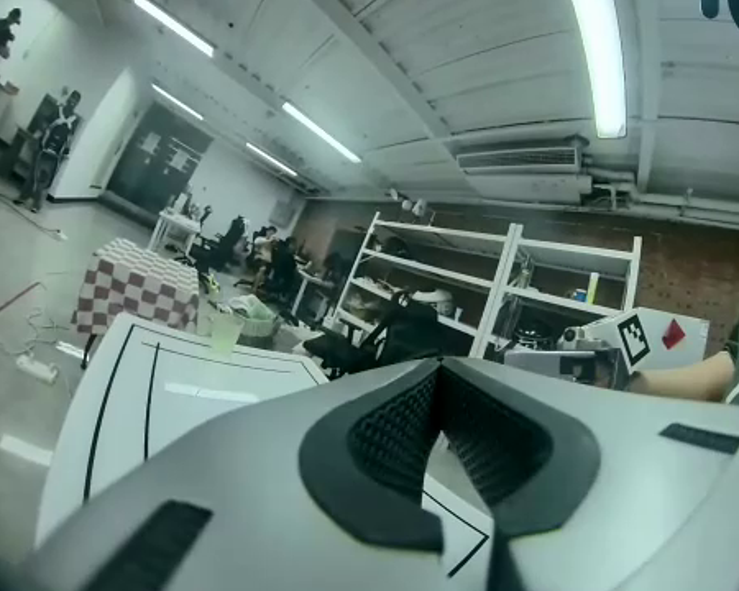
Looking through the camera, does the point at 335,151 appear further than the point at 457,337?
Yes

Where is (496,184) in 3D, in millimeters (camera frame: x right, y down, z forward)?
(1358, -1188, 2258)

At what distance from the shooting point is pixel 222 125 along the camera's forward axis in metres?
4.467

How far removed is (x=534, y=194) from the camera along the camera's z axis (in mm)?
2077

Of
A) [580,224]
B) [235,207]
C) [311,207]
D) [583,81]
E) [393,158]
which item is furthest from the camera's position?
[311,207]

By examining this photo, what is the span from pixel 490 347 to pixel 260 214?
5810 millimetres

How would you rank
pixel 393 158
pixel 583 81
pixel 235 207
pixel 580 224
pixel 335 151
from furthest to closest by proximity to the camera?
pixel 235 207, pixel 335 151, pixel 393 158, pixel 580 224, pixel 583 81

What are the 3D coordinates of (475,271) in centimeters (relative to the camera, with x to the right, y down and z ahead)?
(122.0, -25.1, 269.8)

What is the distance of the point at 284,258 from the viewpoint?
407.9 centimetres

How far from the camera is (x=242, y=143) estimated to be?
15.923 feet

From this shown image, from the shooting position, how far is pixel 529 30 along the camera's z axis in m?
0.756

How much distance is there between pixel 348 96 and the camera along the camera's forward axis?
229.6 cm

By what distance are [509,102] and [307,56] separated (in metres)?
2.111

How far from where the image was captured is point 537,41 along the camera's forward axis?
0.800 metres

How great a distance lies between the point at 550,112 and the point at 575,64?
515 millimetres

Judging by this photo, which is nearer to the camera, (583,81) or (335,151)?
(583,81)

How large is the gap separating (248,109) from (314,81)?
215.5 cm

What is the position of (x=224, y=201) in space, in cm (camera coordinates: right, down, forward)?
(-350.3, -203.0, 541.5)

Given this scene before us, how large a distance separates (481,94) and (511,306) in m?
2.001

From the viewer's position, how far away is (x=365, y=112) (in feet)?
8.174

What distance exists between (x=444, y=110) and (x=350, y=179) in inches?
129.16

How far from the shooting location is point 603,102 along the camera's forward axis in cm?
69.9

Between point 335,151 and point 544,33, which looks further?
point 335,151
